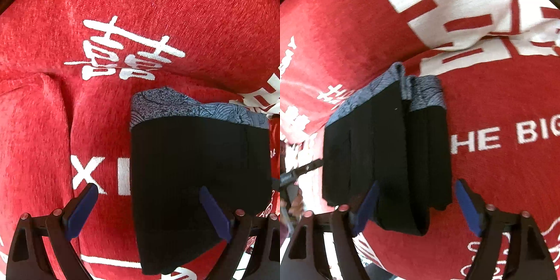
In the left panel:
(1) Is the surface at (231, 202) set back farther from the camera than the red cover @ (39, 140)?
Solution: No
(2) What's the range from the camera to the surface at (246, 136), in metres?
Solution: 0.147 metres
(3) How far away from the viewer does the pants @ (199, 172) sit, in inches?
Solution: 4.8 inches
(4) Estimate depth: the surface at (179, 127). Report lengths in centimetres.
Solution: 12.7 centimetres
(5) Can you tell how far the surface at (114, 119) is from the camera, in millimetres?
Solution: 188 millimetres
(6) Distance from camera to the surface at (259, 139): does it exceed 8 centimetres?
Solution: Yes
